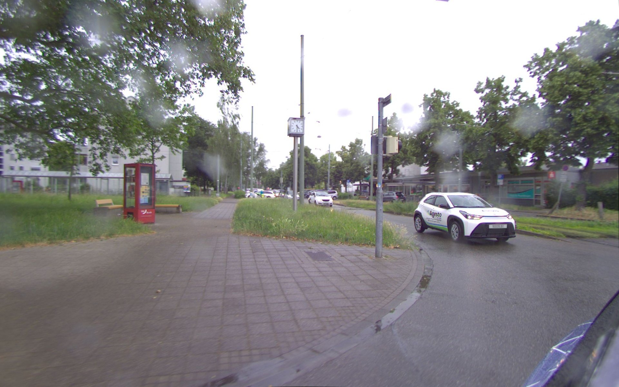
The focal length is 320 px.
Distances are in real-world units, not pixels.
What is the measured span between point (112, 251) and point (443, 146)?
34.2m

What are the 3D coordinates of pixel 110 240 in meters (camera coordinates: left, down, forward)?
(5.10, 1.27, 8.36)

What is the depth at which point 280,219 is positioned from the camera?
11.6 m

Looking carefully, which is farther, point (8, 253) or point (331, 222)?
point (331, 222)

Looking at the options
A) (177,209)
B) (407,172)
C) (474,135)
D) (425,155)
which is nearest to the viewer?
(177,209)

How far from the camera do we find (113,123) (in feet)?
65.2

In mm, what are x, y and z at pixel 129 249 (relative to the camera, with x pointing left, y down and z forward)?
(4113, 1334, 7489)

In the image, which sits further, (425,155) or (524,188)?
(425,155)

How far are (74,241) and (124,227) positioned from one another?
1428mm

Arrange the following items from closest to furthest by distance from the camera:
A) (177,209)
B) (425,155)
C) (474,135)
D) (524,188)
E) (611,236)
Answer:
(611,236), (177,209), (474,135), (524,188), (425,155)

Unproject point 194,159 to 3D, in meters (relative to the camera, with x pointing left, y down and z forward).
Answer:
(20.59, -5.40, 59.45)

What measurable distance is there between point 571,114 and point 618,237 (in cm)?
1394

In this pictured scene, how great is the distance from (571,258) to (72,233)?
12401 millimetres

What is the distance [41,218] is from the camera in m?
10.1

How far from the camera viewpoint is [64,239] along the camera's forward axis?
8.10m

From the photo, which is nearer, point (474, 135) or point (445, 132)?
point (474, 135)

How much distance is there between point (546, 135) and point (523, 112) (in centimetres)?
371

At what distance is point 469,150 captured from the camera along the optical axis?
2914 centimetres

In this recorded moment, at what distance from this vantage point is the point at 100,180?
135 ft

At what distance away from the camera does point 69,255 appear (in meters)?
6.67

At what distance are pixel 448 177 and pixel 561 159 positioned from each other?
19206 mm

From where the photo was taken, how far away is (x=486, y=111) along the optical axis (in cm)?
2900

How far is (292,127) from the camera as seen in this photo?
15801mm
